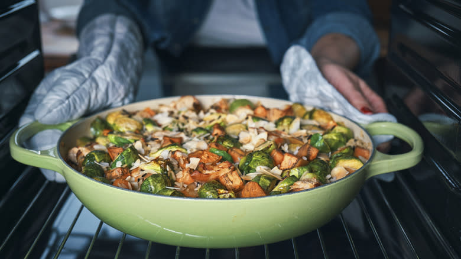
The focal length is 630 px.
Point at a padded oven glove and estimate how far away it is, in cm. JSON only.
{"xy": [88, 79], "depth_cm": 66.0}
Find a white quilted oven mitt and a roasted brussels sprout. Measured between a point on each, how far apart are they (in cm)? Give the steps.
White quilted oven mitt: pixel (321, 90), depth ≈ 68.7 cm
Roasted brussels sprout: pixel (214, 191), depth ≈ 48.0 cm
Offset across the image ≈ 14.4 cm
Depth offset = 68.7 − 48.0 = 20.7 cm
Total distance = √(offset across the image² + depth offset²) = √(14.4² + 20.7²) = 25.2 cm
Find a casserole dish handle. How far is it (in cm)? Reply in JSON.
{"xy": [36, 155], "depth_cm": 52.4}
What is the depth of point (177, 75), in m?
0.944
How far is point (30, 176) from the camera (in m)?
0.586
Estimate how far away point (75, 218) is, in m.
0.529
